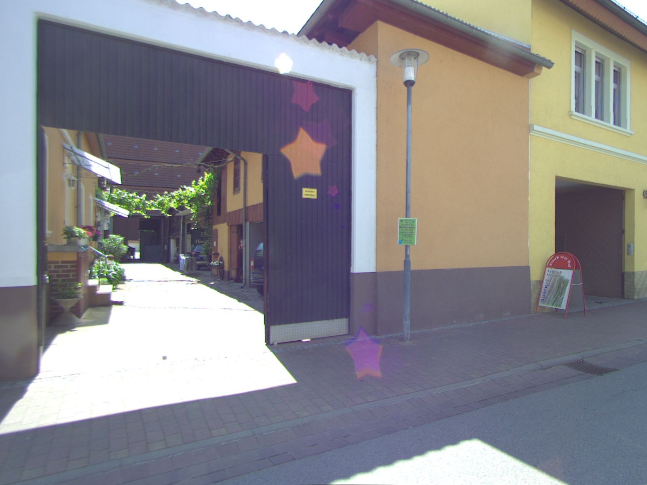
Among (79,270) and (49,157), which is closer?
(49,157)

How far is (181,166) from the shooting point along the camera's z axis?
219 inches

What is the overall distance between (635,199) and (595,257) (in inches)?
81.4

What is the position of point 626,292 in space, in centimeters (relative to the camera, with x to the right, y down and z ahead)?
(942, 148, 1176)

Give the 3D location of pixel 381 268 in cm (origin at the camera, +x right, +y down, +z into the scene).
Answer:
(101, 44, 681)

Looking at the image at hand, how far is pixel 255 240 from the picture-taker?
14.5 metres

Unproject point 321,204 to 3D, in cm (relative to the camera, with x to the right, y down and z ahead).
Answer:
(-2, -58, 643)

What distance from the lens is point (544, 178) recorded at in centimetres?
938

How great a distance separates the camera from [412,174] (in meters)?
7.27

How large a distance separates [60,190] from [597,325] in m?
12.6

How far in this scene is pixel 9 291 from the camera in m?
4.62

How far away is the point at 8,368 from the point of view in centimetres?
457

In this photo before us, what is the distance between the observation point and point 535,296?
9.07 metres

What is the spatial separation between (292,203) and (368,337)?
8.20 ft

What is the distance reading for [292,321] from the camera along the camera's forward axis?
244 inches

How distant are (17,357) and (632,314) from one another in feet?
41.2

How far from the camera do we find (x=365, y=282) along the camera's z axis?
22.0ft

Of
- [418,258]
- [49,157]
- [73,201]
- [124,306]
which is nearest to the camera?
[49,157]

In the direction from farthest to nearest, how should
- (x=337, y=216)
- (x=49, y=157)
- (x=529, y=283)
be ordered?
(x=529, y=283) > (x=337, y=216) > (x=49, y=157)

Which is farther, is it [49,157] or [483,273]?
[483,273]

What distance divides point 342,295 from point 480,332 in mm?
3371

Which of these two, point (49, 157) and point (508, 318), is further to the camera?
point (508, 318)

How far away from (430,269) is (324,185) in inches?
103
